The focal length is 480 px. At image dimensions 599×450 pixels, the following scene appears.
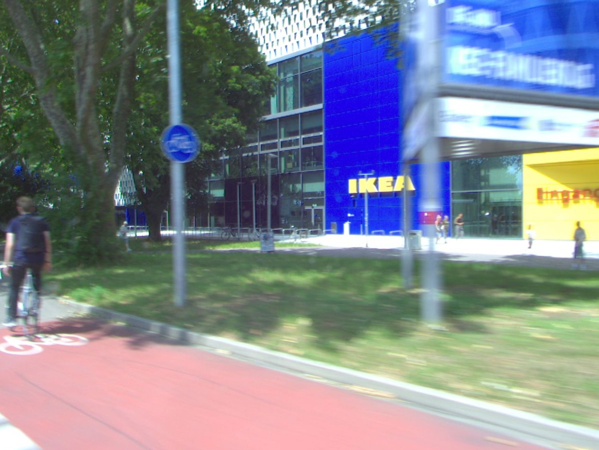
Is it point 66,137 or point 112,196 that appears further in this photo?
point 112,196

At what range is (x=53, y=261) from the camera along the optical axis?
6.66 meters

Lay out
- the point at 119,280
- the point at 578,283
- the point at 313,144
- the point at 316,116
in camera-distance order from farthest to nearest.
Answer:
the point at 316,116 > the point at 313,144 > the point at 119,280 > the point at 578,283

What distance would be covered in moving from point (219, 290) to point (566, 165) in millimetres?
25838

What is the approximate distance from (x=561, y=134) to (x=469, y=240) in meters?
25.2

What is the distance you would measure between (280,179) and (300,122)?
533 cm

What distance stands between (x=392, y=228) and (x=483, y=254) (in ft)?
42.7

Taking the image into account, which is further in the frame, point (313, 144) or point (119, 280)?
point (313, 144)

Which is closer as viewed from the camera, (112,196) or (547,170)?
(112,196)

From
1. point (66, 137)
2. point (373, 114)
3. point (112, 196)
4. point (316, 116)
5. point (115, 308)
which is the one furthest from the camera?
point (316, 116)

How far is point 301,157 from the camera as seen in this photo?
4164 cm

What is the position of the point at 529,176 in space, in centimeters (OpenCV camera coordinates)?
(1363, -279, 2888)

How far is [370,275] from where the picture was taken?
36.0 ft

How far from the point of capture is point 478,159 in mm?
8229

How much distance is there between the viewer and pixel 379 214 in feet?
119

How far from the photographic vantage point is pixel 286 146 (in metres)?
49.7

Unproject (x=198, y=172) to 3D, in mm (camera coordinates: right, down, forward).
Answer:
(-7468, -3737, 35669)

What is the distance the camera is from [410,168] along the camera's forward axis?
29.2 feet

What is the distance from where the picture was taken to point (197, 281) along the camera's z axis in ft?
33.3

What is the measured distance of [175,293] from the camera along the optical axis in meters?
8.76

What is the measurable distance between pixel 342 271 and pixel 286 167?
38868mm

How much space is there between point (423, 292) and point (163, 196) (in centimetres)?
3246

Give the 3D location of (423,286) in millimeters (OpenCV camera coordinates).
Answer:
(2455, 1171, 9675)
